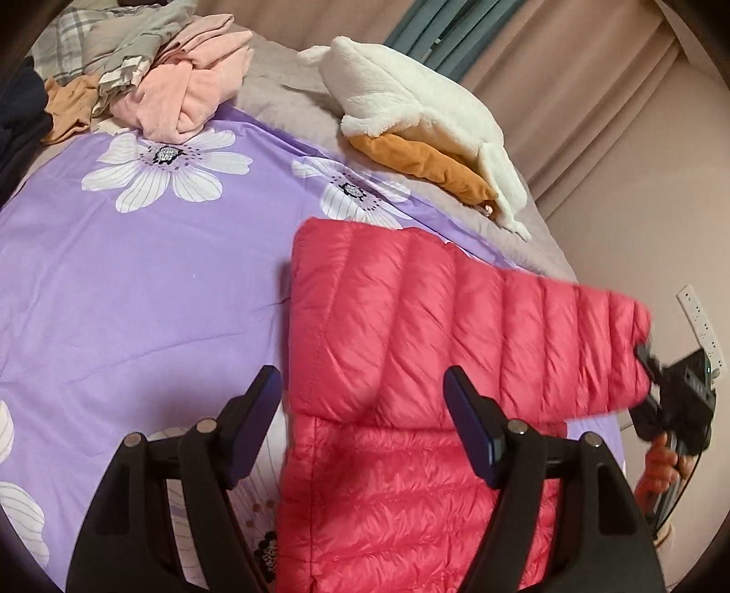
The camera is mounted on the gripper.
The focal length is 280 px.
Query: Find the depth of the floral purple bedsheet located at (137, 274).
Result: About 18.9 centimeters.
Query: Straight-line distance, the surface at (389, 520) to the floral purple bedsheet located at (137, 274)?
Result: About 29.1 centimeters.
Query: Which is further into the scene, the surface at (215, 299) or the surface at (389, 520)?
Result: The surface at (215, 299).
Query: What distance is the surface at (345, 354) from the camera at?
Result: About 19.1 centimeters.
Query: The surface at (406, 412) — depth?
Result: About 18.9 centimeters.
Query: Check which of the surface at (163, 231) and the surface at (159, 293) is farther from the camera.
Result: The surface at (163, 231).
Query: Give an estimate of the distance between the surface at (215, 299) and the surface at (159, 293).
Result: About 5.5 centimeters.
